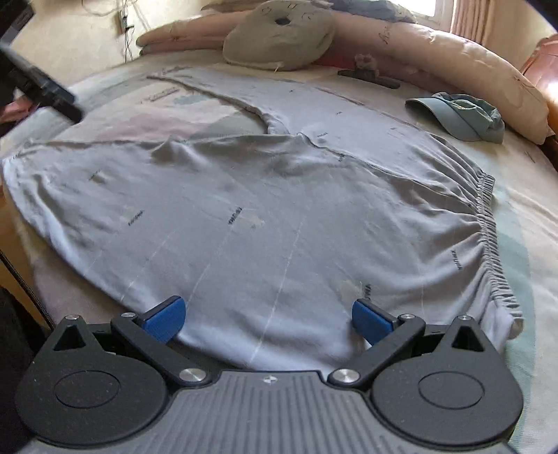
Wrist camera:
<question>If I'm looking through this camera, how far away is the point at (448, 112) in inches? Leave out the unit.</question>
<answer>14.0</answer>
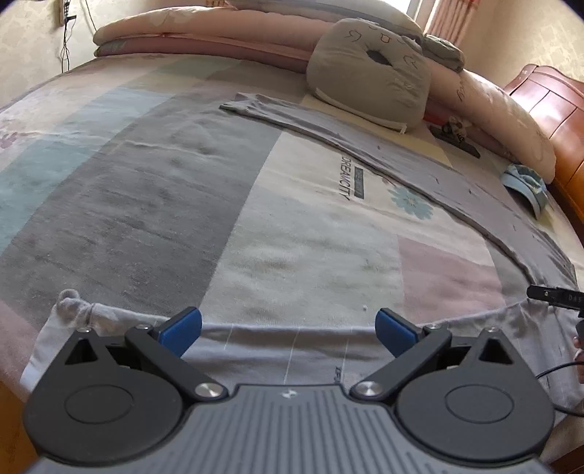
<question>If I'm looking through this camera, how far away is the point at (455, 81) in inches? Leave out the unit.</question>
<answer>23.6</answer>
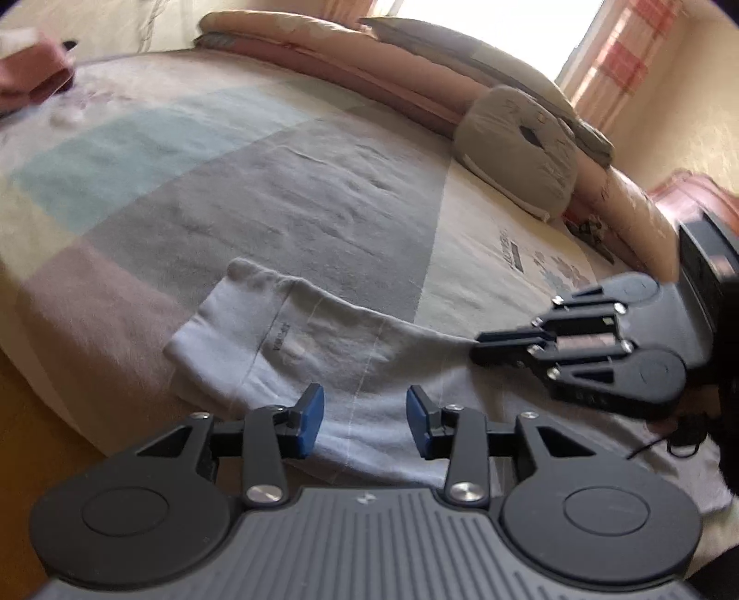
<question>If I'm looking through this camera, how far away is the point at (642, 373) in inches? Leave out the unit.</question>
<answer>5.7</answer>
